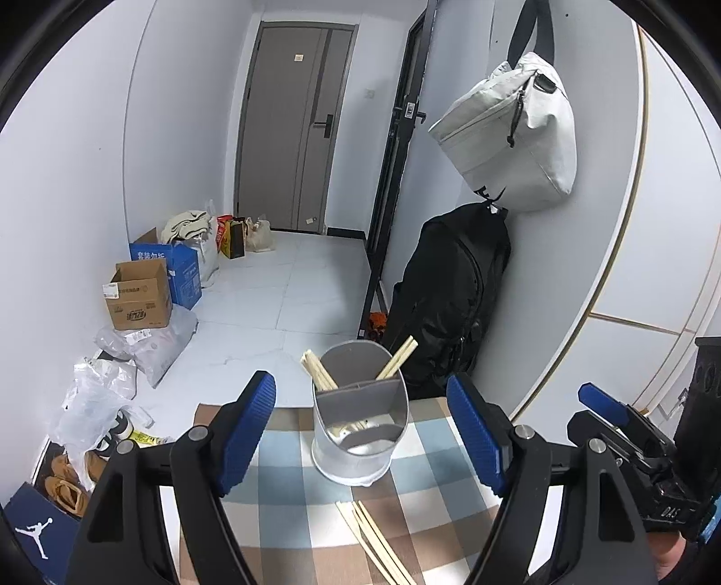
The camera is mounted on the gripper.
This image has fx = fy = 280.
(1) Am I right that the spot at (481, 284) is closer to the camera than the spot at (339, 308), or not?
Solution: yes
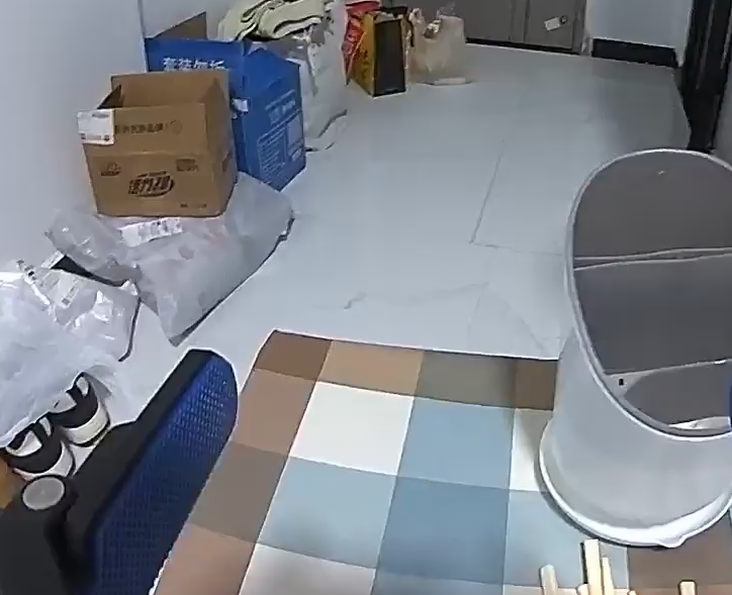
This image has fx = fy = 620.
(2) Am I right that the spot at (25, 372) is closer to the camera than the spot at (725, 536), or not?
Solution: no
